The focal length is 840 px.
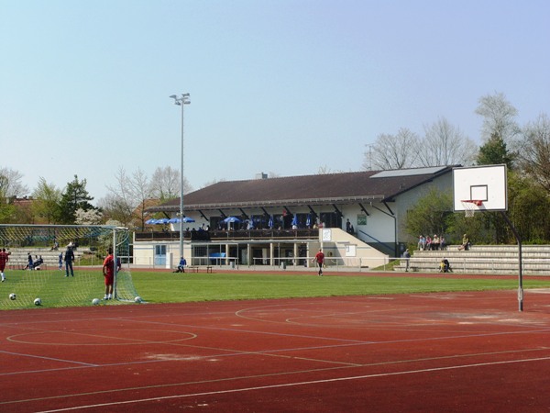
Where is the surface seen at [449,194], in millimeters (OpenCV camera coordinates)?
(14963, -1060, 72375)

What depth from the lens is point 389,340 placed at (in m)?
16.4

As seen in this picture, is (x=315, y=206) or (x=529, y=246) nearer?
(x=529, y=246)

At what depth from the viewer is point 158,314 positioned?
918 inches

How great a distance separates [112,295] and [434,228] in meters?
45.8

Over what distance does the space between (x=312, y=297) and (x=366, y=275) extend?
23.9 m

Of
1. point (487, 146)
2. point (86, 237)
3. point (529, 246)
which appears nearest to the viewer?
point (86, 237)

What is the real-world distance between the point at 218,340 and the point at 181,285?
76.5 ft

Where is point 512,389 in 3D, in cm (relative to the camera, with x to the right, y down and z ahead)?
(296, 228, 1052)

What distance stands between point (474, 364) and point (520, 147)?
230 ft

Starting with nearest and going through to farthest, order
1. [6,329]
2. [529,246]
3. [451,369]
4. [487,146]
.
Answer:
1. [451,369]
2. [6,329]
3. [529,246]
4. [487,146]

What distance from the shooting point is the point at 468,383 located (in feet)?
36.3

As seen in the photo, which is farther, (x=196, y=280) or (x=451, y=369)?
(x=196, y=280)

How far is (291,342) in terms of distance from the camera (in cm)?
1612

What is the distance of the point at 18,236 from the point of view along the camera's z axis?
1725 inches

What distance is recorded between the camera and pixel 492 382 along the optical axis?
11.1 metres

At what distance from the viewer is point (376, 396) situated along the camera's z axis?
10.1m

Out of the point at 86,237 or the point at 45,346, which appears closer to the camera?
the point at 45,346

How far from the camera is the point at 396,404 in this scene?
959 cm

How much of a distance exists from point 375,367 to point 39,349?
6414 mm

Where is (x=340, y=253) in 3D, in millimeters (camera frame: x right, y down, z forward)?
(5655, 4073, 72875)

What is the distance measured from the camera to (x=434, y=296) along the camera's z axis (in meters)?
30.3

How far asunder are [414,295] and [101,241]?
3095cm
